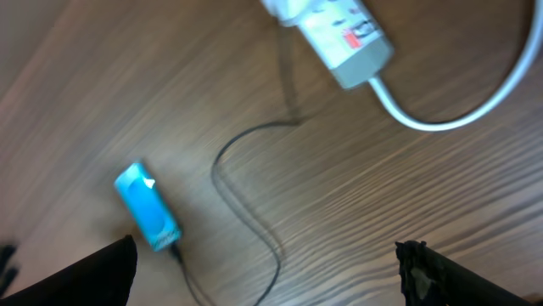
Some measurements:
<question>What's the distance to the spot at (164,172) from the camera position (cm)? Digits only.</question>
<answer>45.1</answer>
<question>Give the depth of the spot at (126,219) relative to the camera. Give it in cm. Digits only.</question>
<answer>48.6</answer>
<question>Which is at less depth: the spot at (477,68) or the spot at (280,44)?</question>
<answer>spot at (477,68)</answer>
<question>Find the distance between the spot at (149,253) and the camera. Give it in cm. Digits only.</question>
<answer>47.7</answer>
<question>Estimate depth: the spot at (452,221). Give it in cm. Digits only.</question>
<answer>33.0</answer>
<question>Depth of the spot at (27,45) from the viewer (cm)? Digits only.</question>
<answer>50.2</answer>
<question>What's the as-the-crow-flies distance from the spot at (27,45) to the spot at (164,172) (cm)? Digits only.</question>
<answer>36.0</answer>
<question>Work out how far the spot at (452,221) is from the spot at (280,44). Give it in cm. Digits only.</question>
<answer>31.1</answer>
